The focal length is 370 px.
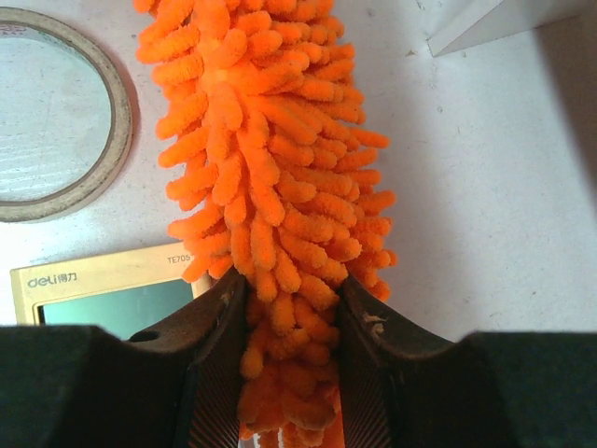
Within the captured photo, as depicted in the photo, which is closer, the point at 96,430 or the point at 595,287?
the point at 96,430

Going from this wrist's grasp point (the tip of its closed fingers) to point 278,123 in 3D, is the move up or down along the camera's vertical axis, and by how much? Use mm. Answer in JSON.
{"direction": "up", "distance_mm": 53}

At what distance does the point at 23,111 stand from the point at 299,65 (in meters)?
0.13

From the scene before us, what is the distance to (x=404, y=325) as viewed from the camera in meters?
0.09

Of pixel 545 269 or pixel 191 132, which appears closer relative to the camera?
pixel 191 132

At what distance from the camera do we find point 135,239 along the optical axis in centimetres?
17.3

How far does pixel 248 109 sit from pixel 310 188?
0.03m

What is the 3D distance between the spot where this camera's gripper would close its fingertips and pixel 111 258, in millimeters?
78

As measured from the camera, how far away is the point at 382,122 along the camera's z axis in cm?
22.0

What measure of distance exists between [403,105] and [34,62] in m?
0.19

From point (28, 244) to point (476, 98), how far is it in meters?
0.27

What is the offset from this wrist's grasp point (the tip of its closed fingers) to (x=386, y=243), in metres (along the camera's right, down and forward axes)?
(0.053, -0.009, 0.063)

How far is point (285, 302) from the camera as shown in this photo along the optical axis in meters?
0.12

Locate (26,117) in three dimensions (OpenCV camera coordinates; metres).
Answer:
(-0.121, -0.050, 0.164)

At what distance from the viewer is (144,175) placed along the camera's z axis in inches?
6.97

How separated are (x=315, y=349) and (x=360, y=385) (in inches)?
1.44

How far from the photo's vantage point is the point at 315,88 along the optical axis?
0.439 feet

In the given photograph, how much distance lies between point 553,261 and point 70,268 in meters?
0.29

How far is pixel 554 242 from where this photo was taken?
0.827 feet

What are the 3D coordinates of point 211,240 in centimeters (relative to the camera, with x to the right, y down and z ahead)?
(-3.2, 0.5, 13.6)

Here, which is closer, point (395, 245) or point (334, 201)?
point (334, 201)

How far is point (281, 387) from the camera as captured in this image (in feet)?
0.39

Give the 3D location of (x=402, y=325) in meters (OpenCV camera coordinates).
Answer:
(0.024, 0.023, 0.086)

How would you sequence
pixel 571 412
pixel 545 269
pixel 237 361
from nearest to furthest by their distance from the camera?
pixel 571 412, pixel 237 361, pixel 545 269

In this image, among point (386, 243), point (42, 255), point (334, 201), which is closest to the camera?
point (334, 201)

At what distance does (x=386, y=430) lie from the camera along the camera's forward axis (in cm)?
6.7

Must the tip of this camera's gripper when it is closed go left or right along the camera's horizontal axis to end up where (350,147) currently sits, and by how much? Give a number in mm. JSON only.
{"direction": "right", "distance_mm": 23}
